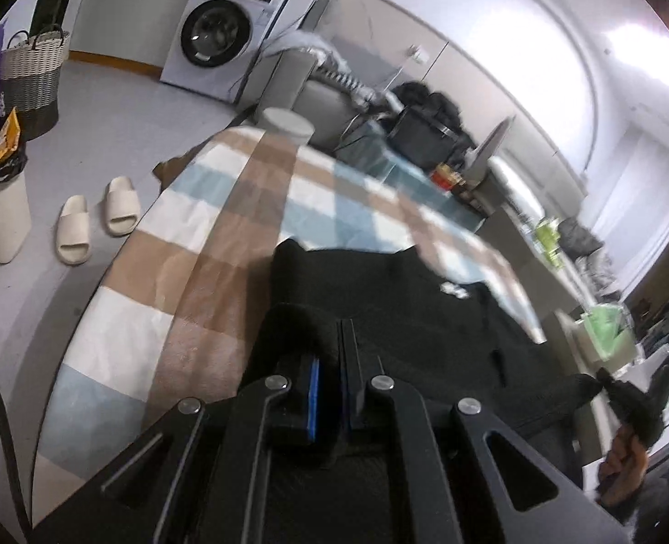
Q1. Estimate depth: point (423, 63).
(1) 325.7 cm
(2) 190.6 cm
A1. (2) 190.6 cm

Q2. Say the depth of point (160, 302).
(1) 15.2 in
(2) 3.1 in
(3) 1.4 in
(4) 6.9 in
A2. (4) 6.9 in

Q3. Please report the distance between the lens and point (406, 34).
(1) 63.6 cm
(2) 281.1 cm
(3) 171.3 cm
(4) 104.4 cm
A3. (3) 171.3 cm

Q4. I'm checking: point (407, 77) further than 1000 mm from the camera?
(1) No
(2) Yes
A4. (2) Yes

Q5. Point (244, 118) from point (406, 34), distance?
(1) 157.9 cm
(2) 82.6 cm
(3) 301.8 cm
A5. (1) 157.9 cm

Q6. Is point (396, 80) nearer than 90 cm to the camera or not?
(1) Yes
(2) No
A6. (2) No

